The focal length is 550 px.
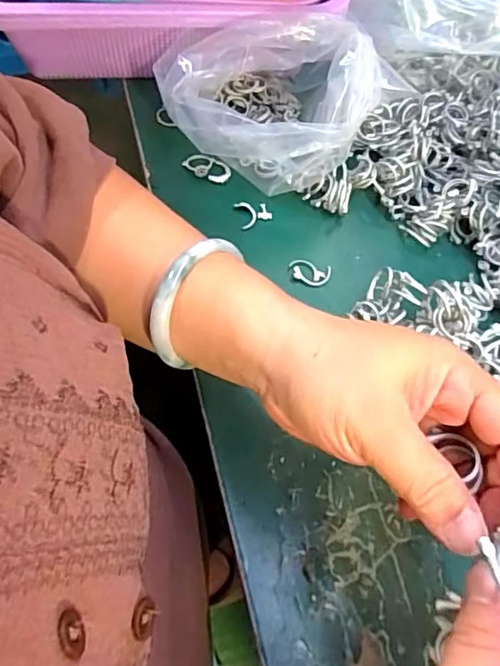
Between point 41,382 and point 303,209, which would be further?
point 303,209

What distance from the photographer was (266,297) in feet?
0.820

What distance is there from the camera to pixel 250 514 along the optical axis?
0.324m

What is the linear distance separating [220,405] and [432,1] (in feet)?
1.124

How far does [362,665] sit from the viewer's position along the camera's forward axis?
11.72 inches

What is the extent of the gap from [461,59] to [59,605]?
48.9 cm

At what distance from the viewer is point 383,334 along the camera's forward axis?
236 mm

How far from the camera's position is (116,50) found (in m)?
0.415

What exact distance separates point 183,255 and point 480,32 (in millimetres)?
313

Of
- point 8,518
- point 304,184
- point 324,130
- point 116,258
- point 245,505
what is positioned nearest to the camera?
point 8,518

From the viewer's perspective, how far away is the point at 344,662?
0.979ft

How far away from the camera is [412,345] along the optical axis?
23.2 cm

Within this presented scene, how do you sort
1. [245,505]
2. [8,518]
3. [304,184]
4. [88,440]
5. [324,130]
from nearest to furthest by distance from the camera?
[8,518]
[88,440]
[245,505]
[324,130]
[304,184]

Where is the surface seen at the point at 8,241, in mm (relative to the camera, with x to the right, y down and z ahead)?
(-96, -38, 217)

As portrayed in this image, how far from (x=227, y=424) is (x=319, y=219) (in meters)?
0.171

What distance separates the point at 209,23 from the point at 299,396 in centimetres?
31.0

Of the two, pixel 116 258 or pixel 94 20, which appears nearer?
pixel 116 258

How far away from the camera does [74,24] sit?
378 millimetres

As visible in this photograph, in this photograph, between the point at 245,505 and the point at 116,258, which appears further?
the point at 245,505

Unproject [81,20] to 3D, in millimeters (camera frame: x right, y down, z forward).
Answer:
(-127, -235, 377)

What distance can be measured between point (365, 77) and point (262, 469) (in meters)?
0.279

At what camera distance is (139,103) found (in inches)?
17.92

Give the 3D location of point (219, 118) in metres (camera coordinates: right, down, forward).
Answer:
(-0.023, -0.159, 0.381)
